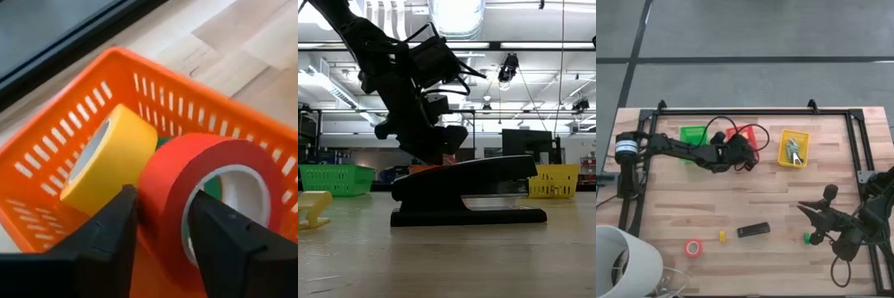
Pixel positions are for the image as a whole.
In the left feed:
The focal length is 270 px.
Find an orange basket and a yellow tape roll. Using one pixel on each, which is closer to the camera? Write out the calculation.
Orange basket: pixel (36, 178), depth ≈ 16.5 cm
Yellow tape roll: pixel (110, 157), depth ≈ 13.0 cm
Comparison: 13.0 < 16.5
Closer to the camera: yellow tape roll
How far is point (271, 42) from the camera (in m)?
0.215
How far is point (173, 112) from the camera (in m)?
0.160
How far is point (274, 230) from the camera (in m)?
0.113
